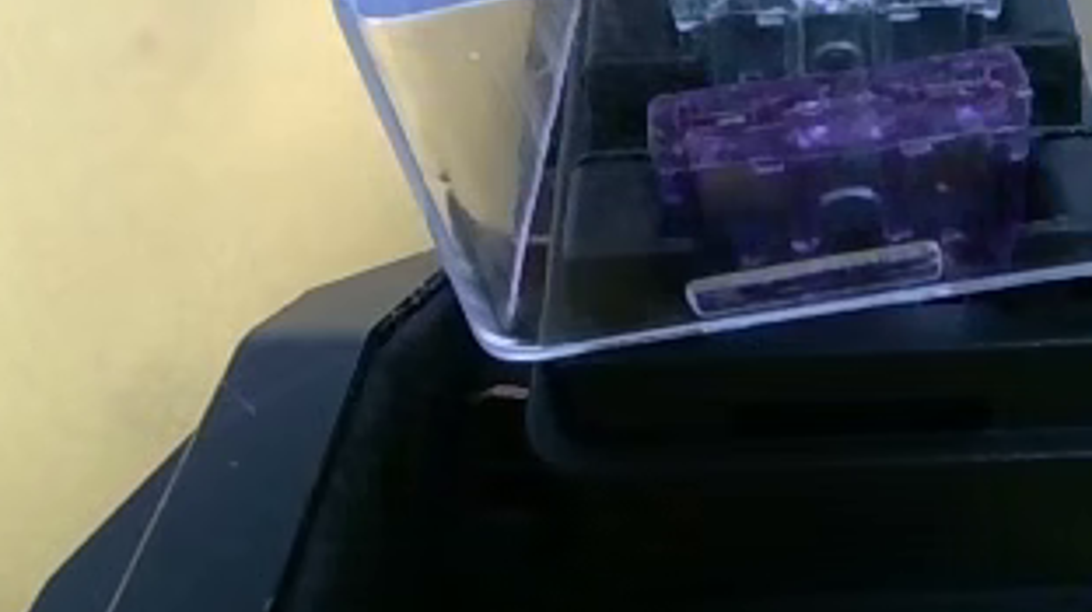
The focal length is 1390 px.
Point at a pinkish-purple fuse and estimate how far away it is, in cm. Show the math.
Position in the image: (848, 180)
Edge pixels: (665, 206), (1026, 155)
Apparent span = √((1026 − 665)² + (206 − 155)²) = 365 px
Physical span ≈ 2.0 cm
Depth = focal length × physical span ÷ apparent span = 1390 × 2.0 ÷ 365 = 7.6 cm
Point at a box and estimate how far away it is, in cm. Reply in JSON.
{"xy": [754, 15], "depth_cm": 8.0}
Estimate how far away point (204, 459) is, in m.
0.07
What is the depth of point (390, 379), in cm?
7.3
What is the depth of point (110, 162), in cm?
12.9
